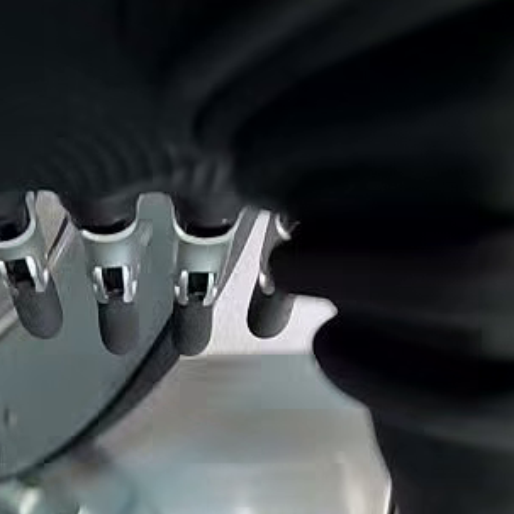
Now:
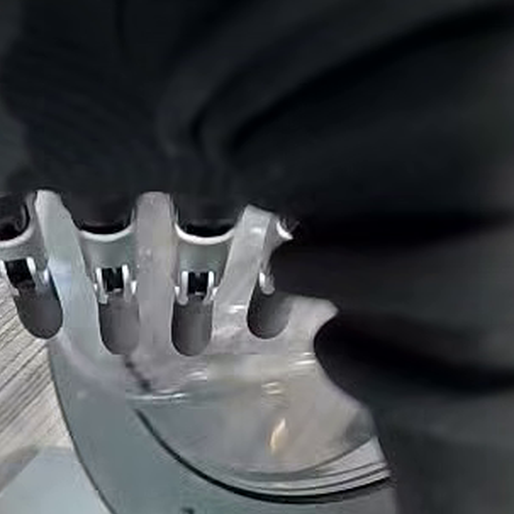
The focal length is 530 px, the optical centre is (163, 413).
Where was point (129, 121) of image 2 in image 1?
on the gripper
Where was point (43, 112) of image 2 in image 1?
on the gripper
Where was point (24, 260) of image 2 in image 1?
on the gripper
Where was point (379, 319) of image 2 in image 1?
on the gripper
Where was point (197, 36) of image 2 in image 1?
on the gripper
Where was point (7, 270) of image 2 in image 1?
on the gripper
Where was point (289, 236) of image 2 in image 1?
on the gripper
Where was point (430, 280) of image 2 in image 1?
on the gripper
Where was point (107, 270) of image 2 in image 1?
on the gripper
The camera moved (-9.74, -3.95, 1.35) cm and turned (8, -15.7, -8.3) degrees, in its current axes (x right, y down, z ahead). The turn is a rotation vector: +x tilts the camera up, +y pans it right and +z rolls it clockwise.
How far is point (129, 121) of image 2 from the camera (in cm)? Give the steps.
In image 1: it moves with the camera, so can't triangulate
Depth by eye ≈ 6.3 cm
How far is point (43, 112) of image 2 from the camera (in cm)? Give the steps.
In image 1: it moves with the camera, so can't triangulate
Depth by eye ≈ 6.6 cm
